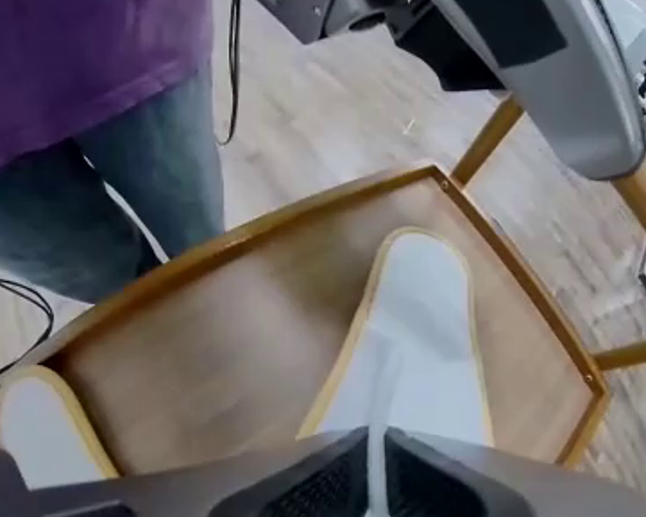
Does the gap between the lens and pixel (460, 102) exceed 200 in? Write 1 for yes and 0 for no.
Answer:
0
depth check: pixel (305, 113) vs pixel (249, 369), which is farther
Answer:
Pixel (305, 113)
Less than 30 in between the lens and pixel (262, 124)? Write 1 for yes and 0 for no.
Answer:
0
